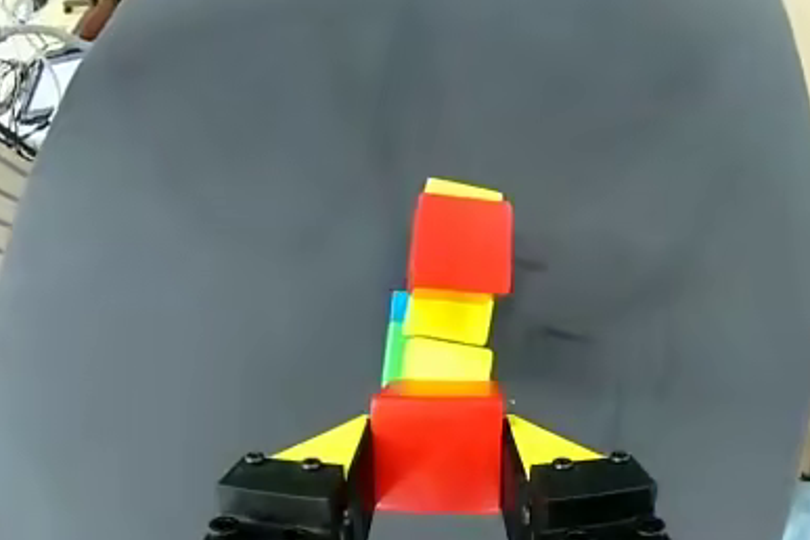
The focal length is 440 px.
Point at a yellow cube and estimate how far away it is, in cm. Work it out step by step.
Location: (451, 317)
Endpoints: (406, 310), (489, 320)
Size in pixels = sqrt((489 - 406)**2 + (320 - 310)**2) = 84 px
Actual size ~ 3.0 cm
Depth = focal length * actual size / size in pixels = 440 * 3.0 / 84 = 15.7 cm
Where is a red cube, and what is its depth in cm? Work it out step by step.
Location: (461, 235)
Endpoints: (410, 240), (512, 247)
Size in pixels = sqrt((512 - 410)**2 + (247 - 240)**2) = 102 px
Actual size ~ 3.1 cm
Depth = focal length * actual size / size in pixels = 440 * 3.1 / 102 = 13.4 cm
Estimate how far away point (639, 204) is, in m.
0.28
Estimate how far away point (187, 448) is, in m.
0.21
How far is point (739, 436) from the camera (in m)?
0.26
